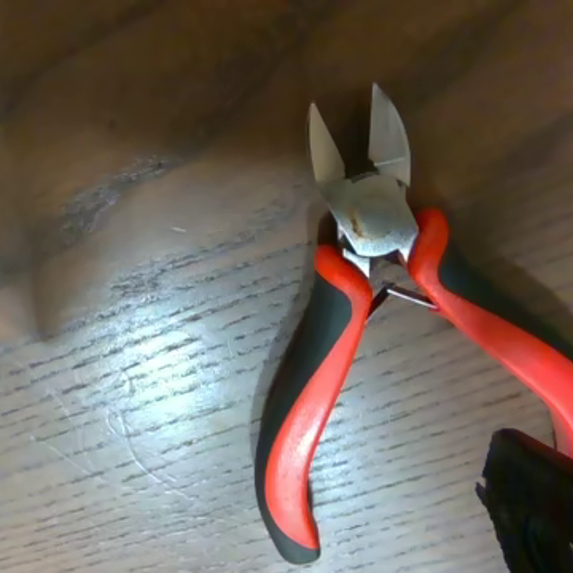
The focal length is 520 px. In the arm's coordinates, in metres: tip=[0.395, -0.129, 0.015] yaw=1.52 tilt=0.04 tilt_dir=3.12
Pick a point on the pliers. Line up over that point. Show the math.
Pliers: pixel (381, 231)
Going straight down, the gripper lands at: (232, 390)
Gap right in the picture ≈ 0.026 m
Gap up in the picture ≈ 0.041 m
Picture right, in the arm's axes = (cos(yaw), sin(yaw)) = (cos(1.52), sin(1.52)) = (0.051, 0.999)
Picture up, in the arm's axes = (-sin(yaw), cos(yaw)) = (-0.999, 0.051)
Move = gap right × picture right + gap up × picture up = 0.026 × (0.051, 0.999) + 0.041 × (-0.999, 0.051) = (-0.040, 0.028) m
Target = tip + move = (0.395, -0.129) + (-0.040, 0.028) = (0.355, -0.101) m
Length of the move = √((-0.040)² + 0.028²) = 0.049 m
Already lined up (within 0.02 m)? 0.049 ≥ 0.02, so no
